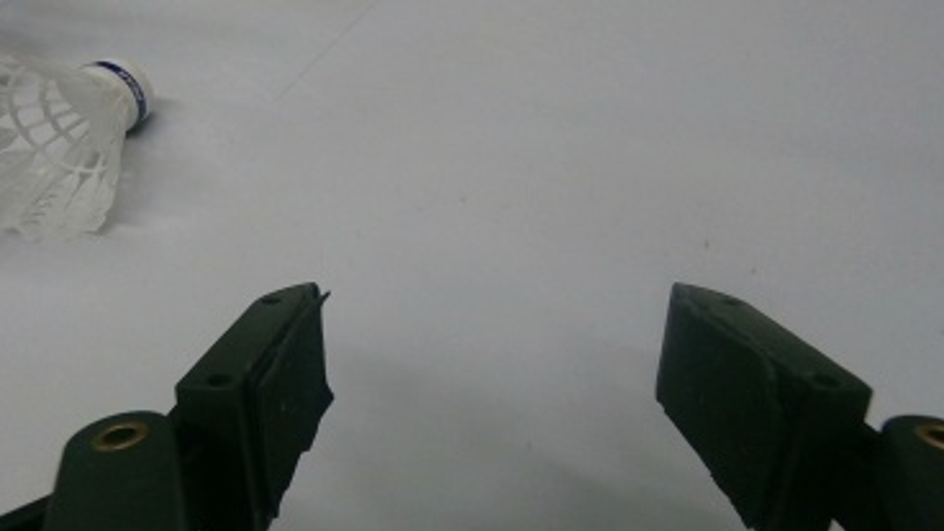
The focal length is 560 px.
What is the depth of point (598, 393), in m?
0.133
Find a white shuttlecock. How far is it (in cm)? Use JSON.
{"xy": [26, 121], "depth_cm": 19.3}
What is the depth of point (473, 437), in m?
0.129
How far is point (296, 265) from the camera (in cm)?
16.8
